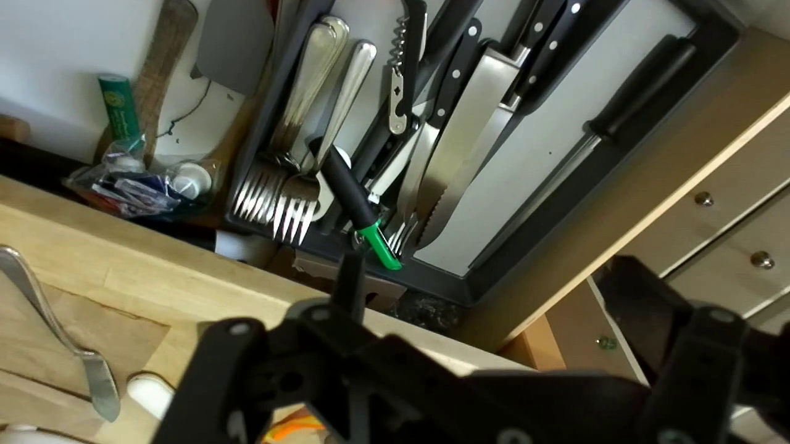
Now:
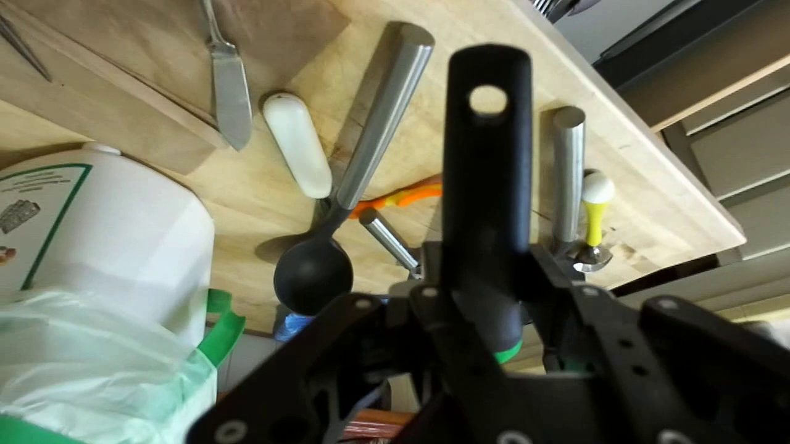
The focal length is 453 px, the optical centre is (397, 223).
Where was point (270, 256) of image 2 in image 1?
out of view
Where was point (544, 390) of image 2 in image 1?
on the gripper
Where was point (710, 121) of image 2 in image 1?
hidden
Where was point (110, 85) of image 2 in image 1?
[15, 387]
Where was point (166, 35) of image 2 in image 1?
[46, 353]
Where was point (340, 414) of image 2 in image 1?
on the gripper
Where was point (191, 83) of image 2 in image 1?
[73, 377]
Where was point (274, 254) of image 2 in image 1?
out of view
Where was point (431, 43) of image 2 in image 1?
hidden
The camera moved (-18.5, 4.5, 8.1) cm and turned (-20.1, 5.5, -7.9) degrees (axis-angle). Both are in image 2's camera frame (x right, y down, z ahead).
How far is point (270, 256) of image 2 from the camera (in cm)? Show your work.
Same point in image 1: out of view, so can't triangulate
Depth by eye ≈ 51.2 cm
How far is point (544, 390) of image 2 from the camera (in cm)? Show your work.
Same point in image 1: it moves with the camera, so can't triangulate
Depth by eye ≈ 9.1 cm
